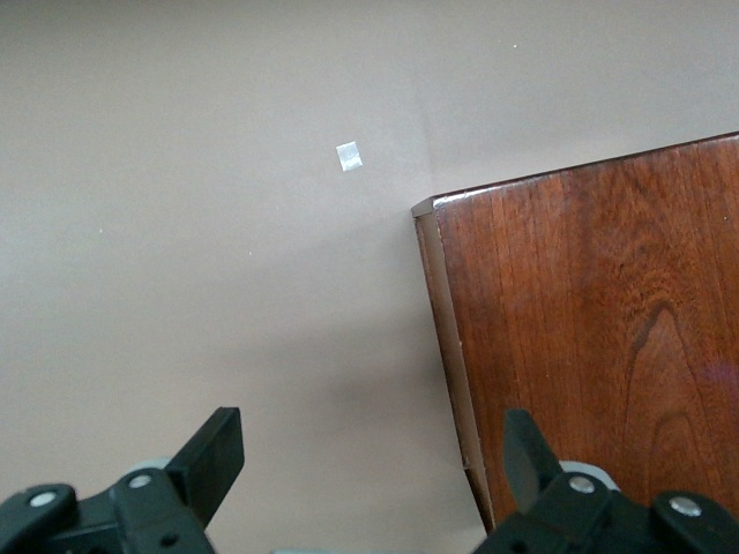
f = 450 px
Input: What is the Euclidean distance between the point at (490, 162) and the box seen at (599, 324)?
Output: Around 25.7 centimeters, point to point.
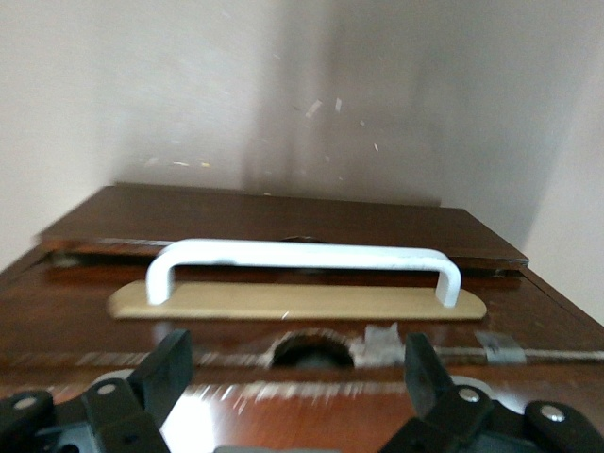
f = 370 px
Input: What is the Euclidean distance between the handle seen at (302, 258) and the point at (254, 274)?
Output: Around 4.6 centimeters, point to point.
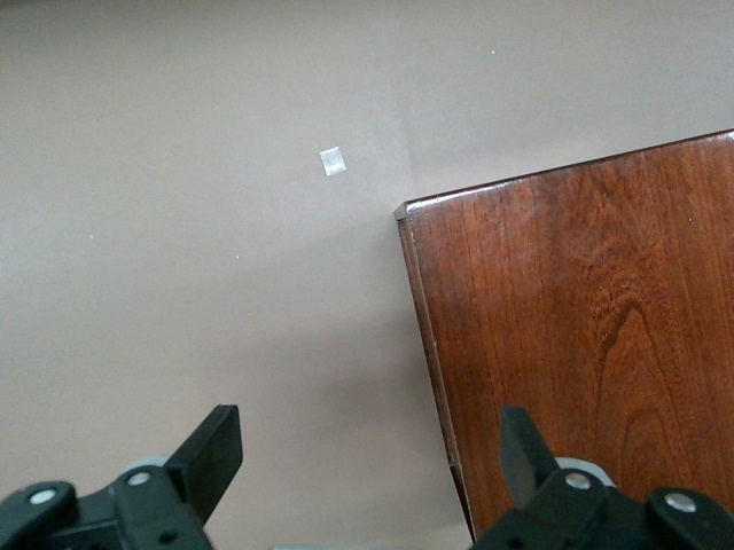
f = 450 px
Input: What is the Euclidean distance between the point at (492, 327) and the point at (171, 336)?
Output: Around 40.3 centimeters, point to point.
